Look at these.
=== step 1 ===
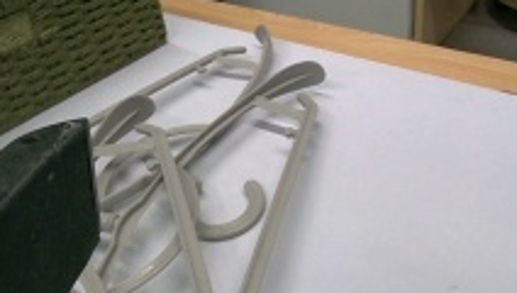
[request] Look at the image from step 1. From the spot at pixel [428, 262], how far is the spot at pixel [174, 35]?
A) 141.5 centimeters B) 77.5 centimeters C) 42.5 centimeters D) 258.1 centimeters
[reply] C) 42.5 centimeters
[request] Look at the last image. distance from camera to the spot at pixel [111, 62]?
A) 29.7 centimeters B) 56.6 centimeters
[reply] B) 56.6 centimeters
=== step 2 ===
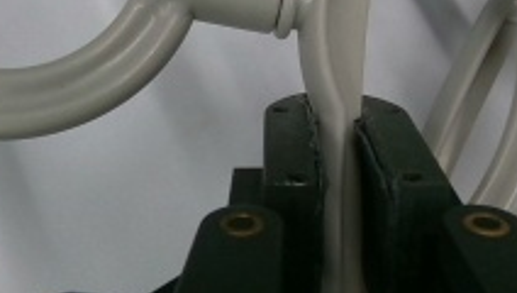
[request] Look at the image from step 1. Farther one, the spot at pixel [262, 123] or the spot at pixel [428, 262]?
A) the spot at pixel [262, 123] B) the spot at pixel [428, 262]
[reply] A) the spot at pixel [262, 123]
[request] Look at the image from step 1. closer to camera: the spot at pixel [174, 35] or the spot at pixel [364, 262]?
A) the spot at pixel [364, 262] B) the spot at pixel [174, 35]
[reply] A) the spot at pixel [364, 262]
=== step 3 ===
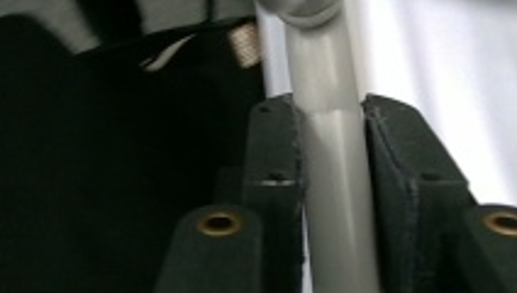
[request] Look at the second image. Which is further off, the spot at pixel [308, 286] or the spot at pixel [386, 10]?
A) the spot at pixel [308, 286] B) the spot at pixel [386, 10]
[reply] B) the spot at pixel [386, 10]
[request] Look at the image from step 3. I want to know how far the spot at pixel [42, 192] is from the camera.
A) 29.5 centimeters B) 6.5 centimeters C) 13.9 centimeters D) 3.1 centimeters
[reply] A) 29.5 centimeters
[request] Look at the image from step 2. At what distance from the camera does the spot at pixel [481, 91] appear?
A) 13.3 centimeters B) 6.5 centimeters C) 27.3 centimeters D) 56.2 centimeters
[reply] A) 13.3 centimeters
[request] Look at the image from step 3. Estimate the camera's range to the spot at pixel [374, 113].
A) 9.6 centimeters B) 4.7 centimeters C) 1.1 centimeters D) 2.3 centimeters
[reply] A) 9.6 centimeters
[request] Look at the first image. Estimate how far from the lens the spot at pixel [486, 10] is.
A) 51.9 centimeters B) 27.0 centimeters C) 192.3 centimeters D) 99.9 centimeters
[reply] C) 192.3 centimeters
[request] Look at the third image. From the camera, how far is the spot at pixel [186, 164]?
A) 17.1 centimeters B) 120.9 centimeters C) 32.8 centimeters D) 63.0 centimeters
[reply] C) 32.8 centimeters
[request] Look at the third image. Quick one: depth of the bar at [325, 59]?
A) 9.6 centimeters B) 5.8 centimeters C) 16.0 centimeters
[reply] A) 9.6 centimeters
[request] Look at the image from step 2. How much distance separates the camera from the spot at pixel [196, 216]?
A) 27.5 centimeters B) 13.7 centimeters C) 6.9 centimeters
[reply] B) 13.7 centimeters
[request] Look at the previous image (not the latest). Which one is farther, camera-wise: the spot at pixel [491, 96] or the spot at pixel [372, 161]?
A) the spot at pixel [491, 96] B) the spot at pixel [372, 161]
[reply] A) the spot at pixel [491, 96]
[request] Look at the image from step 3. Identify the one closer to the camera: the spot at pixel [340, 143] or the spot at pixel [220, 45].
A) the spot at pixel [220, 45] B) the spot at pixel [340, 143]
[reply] B) the spot at pixel [340, 143]
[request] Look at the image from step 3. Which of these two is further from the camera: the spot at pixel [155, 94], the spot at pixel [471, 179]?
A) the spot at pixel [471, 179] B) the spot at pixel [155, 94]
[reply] B) the spot at pixel [155, 94]
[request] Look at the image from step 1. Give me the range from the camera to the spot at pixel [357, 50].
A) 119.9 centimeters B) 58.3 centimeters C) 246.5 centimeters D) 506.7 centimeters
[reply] B) 58.3 centimeters
